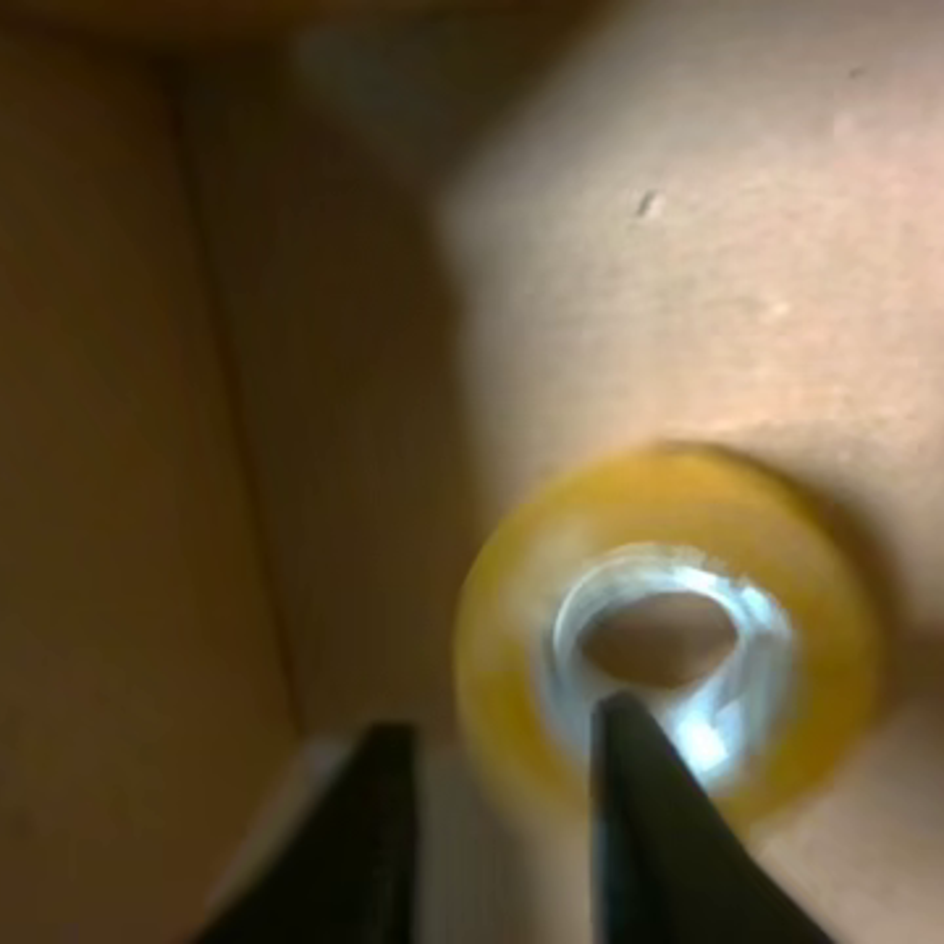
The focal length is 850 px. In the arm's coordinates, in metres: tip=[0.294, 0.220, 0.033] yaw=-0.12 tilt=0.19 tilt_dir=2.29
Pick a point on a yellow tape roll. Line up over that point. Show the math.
Yellow tape roll: at (675, 502)
Spot straight below the gripper: (528, 617)
Error right in the picture: about 0.021 m
Error up in the picture: about 0.020 m
Picture right, in the arm's axes = (cos(yaw), sin(yaw)) = (cos(-0.12), sin(-0.12)) = (0.993, -0.120)
Picture up, in the arm's axes = (-sin(yaw), cos(yaw)) = (0.120, 0.993)
Move = error right * picture right + error up * picture up = 0.021 * (0.993, -0.120) + 0.020 * (0.120, 0.993) = (0.023, 0.017) m
New position = tip + move = (0.294, 0.220) + (0.023, 0.017) = (0.317, 0.237) m
Distance to move = sqrt(0.023^2 + 0.017^2) = 0.029 m
Lined up to begin with (within 0.02 m)? 0.029 >= 0.02, so no
